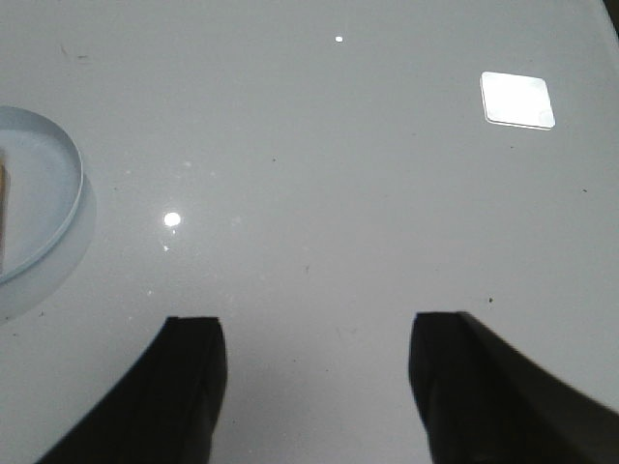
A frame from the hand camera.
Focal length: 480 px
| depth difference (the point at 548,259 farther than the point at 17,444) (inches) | 4 |
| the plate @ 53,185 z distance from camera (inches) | 16 |
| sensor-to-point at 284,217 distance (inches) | 16 |
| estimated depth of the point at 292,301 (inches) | 15 |
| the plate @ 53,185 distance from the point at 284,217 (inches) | 8 |
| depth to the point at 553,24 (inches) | 23 |
